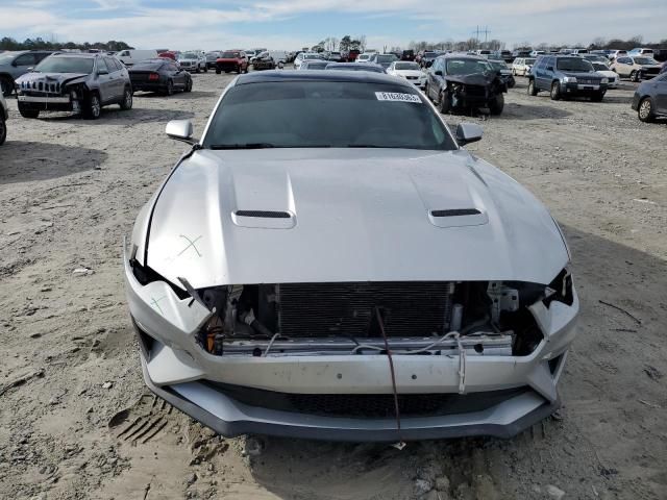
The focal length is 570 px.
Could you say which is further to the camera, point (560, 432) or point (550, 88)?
point (550, 88)

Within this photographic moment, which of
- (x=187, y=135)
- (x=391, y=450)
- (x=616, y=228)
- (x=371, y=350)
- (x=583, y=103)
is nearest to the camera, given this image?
(x=371, y=350)

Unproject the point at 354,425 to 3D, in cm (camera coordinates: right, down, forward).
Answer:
(8, 67, 219)

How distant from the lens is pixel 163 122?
1441 centimetres

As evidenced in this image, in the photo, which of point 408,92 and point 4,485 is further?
point 408,92

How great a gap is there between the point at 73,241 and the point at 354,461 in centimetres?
389

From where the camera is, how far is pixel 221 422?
85.5 inches

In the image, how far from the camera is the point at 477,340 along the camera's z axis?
2.27 m

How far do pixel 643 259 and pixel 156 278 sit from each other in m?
4.51

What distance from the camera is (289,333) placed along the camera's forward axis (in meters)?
2.34

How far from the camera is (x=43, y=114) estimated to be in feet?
52.0

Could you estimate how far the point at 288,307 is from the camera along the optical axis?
7.54 feet

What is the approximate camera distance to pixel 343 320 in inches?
91.3

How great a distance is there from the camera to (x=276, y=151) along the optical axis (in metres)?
3.47

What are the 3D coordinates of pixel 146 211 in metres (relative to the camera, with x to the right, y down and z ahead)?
(-0.93, -0.19, 2.85)

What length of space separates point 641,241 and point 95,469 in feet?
17.5

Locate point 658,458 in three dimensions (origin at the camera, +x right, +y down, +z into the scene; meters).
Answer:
(1.46, 0.94, 2.58)

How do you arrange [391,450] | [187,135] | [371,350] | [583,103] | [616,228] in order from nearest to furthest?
[371,350] → [391,450] → [187,135] → [616,228] → [583,103]

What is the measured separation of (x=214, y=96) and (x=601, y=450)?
2126 centimetres

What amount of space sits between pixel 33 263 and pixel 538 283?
4.11 meters

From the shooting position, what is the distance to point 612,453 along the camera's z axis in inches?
103

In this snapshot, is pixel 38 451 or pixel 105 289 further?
pixel 105 289

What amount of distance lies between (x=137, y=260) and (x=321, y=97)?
1.97 meters
